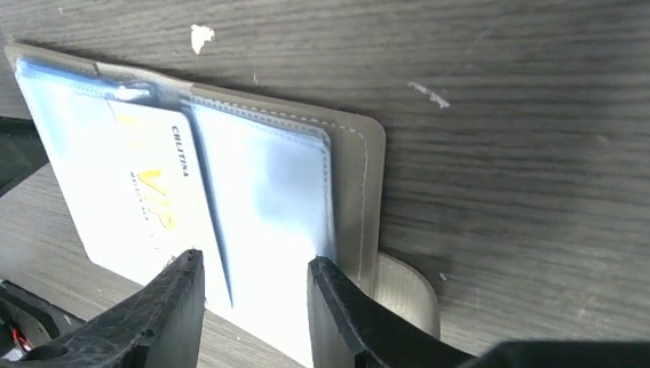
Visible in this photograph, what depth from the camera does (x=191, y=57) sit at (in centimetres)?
14.1

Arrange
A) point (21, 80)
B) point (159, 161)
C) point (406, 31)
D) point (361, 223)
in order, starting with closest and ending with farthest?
point (406, 31) < point (361, 223) < point (159, 161) < point (21, 80)

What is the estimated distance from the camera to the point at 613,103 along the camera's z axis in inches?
3.73

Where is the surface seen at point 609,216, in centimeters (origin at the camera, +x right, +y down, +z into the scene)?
(5.6, 0.7, 10.5)

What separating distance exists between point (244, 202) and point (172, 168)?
0.091 ft

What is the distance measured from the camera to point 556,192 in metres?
0.11

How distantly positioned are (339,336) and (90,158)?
136 millimetres

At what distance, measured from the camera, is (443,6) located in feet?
0.33

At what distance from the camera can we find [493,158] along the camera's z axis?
0.11 meters

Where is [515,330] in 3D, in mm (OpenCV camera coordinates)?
(49, 38, 133)

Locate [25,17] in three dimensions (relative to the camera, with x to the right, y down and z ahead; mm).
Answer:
(-111, -62, 174)

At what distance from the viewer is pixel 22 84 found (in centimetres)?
18.2

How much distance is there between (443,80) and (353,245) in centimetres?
5.5

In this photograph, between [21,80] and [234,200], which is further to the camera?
[21,80]

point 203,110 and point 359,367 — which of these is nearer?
point 359,367

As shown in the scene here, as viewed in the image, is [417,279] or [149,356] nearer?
[149,356]

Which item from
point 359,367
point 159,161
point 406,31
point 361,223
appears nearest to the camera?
point 359,367

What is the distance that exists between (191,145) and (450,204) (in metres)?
0.08

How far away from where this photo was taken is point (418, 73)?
110 mm

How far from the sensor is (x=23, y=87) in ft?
0.60

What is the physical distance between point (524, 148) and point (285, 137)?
2.25 inches

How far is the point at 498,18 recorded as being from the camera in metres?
0.10

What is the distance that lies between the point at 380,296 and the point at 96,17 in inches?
4.94
